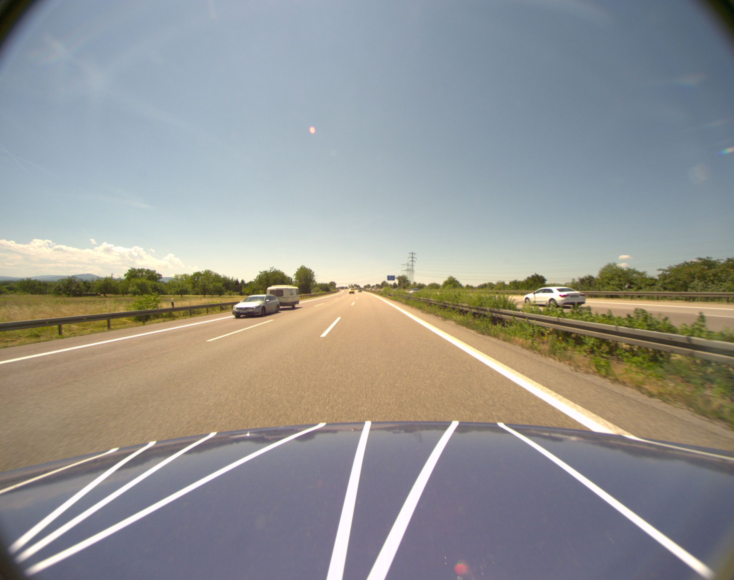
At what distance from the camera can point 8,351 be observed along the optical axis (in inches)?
339

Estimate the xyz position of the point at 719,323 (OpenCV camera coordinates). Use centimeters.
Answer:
(1382, 120, 1014)

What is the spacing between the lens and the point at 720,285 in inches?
754

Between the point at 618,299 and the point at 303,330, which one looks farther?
the point at 618,299

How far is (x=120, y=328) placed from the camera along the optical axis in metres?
14.3

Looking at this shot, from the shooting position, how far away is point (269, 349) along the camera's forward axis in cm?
765

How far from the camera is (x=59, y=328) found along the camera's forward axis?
10.6m

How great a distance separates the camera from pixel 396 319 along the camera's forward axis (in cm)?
1353

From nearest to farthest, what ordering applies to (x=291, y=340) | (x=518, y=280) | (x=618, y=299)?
(x=291, y=340) → (x=618, y=299) → (x=518, y=280)

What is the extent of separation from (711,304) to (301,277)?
2772 inches

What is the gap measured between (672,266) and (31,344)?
349 ft

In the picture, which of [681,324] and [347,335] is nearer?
[347,335]

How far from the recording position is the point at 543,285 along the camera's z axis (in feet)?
127

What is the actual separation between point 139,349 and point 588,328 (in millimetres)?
12286

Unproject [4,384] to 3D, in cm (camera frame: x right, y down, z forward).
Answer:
(-737, 185, 521)

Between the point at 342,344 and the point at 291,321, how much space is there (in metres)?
7.56

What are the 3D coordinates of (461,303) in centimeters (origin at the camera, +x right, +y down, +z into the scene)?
(435, 50, 1204)

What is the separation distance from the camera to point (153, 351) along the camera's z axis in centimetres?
780

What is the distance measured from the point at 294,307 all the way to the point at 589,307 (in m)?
21.6

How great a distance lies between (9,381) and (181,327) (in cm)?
838

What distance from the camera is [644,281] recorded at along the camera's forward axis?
2482 centimetres

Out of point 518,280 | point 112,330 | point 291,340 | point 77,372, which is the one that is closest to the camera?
point 77,372

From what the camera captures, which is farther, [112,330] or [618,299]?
[618,299]
